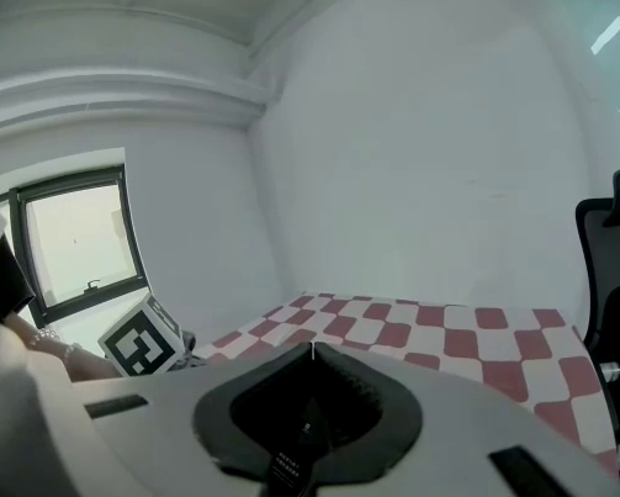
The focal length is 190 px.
(1) What's the distance from my viewpoint to the plain white wall at (x=433, y=143)?
(a) 73 cm
(b) 127 cm
Solution: (a)
(2) What's the distance from my viewpoint to the spot at (x=385, y=116)?
(a) 41 cm
(b) 20 cm
(c) 83 cm
(d) 10 cm
Solution: (c)
(3) What's the distance from my viewpoint to the spot at (x=375, y=241)?
(a) 60 cm
(b) 108 cm
(c) 33 cm
Solution: (b)
(4) What's the distance from my viewpoint to the spot at (x=292, y=233)?
(a) 78 cm
(b) 150 cm
(c) 553 cm
(d) 288 cm
Solution: (b)
(5) What's the distance from my viewpoint to the spot at (x=216, y=174)?
(a) 598 cm
(b) 286 cm
(c) 137 cm
Solution: (c)
(6) What's the distance from my viewpoint to the spot at (x=236, y=209)?
(a) 23 cm
(b) 43 cm
(c) 149 cm
(d) 80 cm
Solution: (c)
(7) Check which of the spot at (x=285, y=234) and the spot at (x=311, y=301) is farther from the camera.
(a) the spot at (x=285, y=234)
(b) the spot at (x=311, y=301)
Solution: (a)
